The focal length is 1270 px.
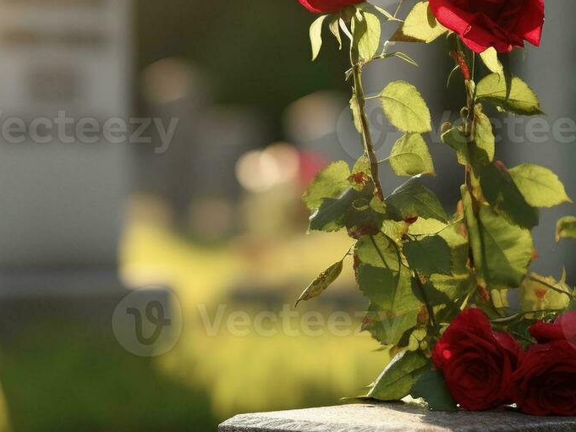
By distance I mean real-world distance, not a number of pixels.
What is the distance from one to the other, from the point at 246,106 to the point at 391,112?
75.2 feet

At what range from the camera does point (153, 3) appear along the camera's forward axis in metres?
28.0

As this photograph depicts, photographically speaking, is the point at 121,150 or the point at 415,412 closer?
the point at 415,412

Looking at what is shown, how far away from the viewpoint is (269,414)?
89.1 inches

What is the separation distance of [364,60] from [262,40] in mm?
23065

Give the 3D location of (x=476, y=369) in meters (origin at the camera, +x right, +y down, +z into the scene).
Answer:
(0.32, 0.26, 2.20)

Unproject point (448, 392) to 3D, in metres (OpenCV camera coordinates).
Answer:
(0.28, 0.31, 2.26)

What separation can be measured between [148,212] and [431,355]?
1580cm

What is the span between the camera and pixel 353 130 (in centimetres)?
1181

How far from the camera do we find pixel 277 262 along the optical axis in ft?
33.4

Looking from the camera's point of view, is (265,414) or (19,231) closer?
(265,414)

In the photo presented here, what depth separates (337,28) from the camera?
2.24 m

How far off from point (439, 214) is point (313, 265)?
8207mm

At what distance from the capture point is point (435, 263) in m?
2.22

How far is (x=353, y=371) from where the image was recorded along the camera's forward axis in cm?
584

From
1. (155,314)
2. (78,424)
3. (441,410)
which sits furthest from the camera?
(155,314)

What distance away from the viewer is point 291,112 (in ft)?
80.5

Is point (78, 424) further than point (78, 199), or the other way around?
point (78, 199)

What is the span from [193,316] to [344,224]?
623 centimetres

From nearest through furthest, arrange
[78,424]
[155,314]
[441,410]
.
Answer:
[441,410], [78,424], [155,314]

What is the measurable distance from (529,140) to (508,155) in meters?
8.95

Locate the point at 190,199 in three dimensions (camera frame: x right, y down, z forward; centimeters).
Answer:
(-145, -24, 1897)

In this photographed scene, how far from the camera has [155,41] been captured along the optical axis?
93.2 ft
